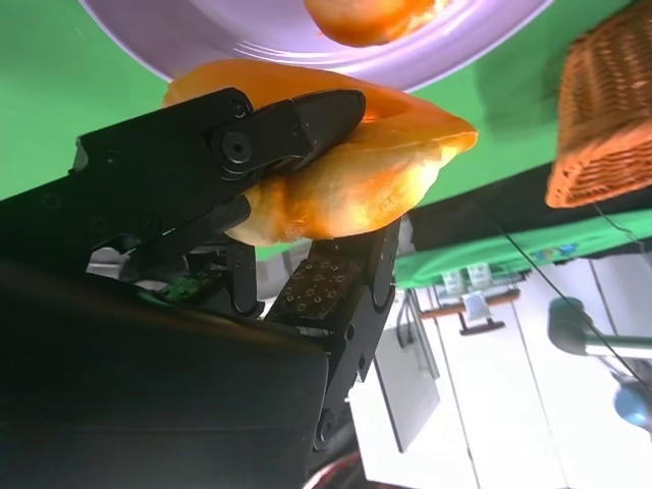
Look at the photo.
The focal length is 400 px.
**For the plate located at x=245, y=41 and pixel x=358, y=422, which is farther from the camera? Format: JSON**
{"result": "pixel x=358, y=422"}

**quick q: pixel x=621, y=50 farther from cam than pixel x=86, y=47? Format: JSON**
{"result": true}

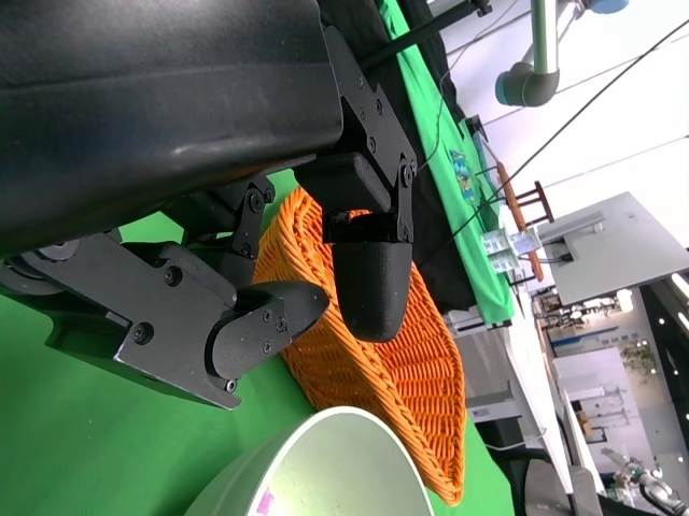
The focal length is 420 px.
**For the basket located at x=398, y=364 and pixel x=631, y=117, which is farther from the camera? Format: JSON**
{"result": "pixel x=631, y=117"}

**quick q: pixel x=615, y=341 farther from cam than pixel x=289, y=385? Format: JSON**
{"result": true}

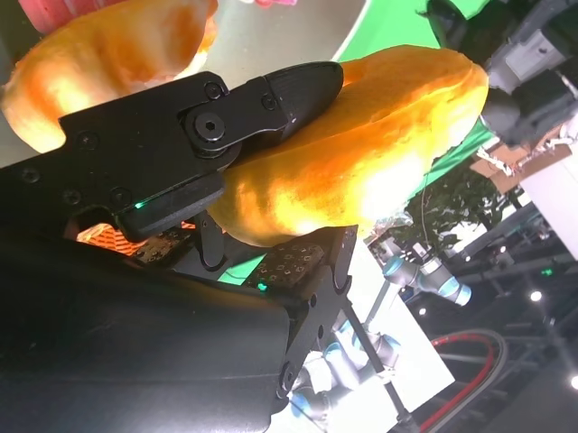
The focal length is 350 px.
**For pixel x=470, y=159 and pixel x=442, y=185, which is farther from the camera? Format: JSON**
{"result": "pixel x=442, y=185"}

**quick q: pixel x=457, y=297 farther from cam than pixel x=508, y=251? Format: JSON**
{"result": false}

